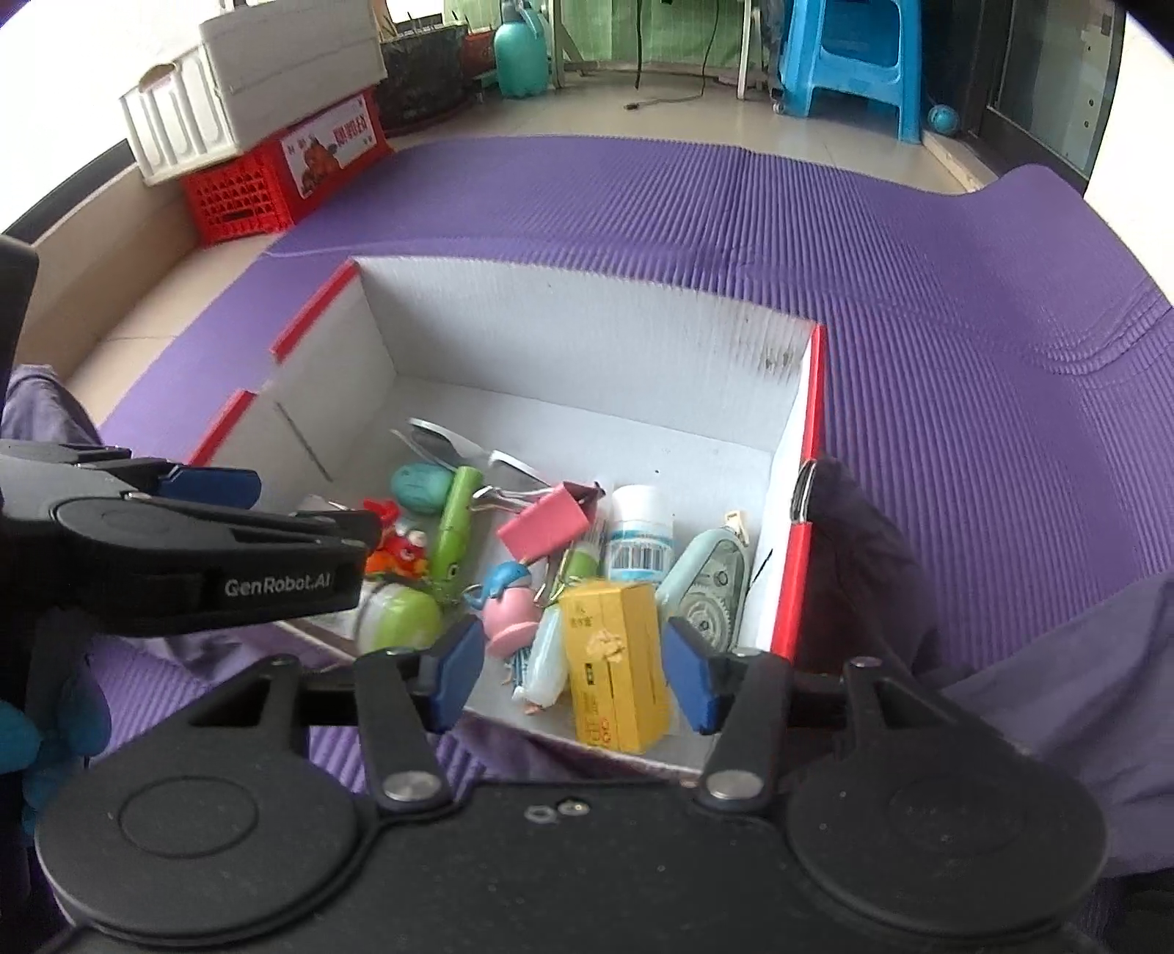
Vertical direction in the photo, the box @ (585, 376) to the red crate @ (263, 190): up.
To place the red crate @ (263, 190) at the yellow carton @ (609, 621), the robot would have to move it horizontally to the right in the image.
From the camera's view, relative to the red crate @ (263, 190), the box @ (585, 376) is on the right.
